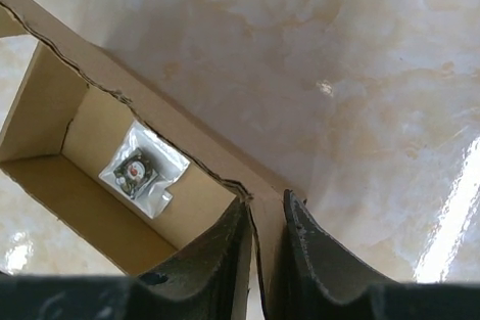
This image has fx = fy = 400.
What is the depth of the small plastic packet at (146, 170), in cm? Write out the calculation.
Real size ≈ 4.5 cm
Edges: (118, 149), (167, 186)
Apparent size = √((167 - 118)² + (186 - 149)²) = 61 px
Depth = focal length × real size / apparent size = 400 × 4.5 / 61 = 29.5 cm
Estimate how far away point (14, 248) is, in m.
0.327
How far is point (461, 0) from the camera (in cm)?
22.3
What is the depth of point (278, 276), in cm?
11.5
